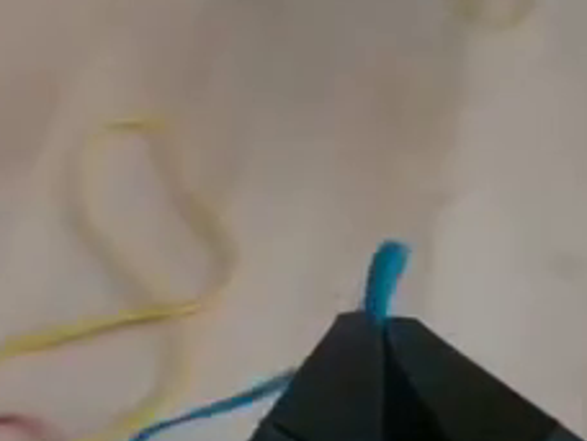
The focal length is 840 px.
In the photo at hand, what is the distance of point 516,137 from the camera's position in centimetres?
33.7

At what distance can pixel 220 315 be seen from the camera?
26.8 cm

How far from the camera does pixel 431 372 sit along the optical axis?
0.287ft

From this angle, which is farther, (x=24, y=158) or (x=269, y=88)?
(x=269, y=88)

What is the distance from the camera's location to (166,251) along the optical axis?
0.888 ft

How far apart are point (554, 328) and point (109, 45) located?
0.191 m

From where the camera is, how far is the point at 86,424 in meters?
0.243

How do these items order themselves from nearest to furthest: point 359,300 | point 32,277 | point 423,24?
point 32,277
point 359,300
point 423,24

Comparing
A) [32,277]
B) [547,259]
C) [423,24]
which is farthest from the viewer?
[423,24]

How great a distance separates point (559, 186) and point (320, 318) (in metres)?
0.122

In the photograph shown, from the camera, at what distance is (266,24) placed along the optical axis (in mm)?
317

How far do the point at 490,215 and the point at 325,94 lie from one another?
0.255ft

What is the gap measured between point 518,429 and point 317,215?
22.0 cm

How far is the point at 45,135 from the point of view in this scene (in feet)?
0.890

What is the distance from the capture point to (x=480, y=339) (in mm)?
297

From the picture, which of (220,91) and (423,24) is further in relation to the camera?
(423,24)

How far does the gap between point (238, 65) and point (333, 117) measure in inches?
1.57

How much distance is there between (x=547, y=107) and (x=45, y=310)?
0.218 meters

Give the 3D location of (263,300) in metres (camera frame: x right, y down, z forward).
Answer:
(-0.010, 0.026, 0.275)

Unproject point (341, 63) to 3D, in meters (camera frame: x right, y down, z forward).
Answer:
(0.018, -0.061, 0.322)

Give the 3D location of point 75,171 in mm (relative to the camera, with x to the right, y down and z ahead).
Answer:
(-70, -16, 271)

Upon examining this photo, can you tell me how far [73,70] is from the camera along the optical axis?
28.3cm
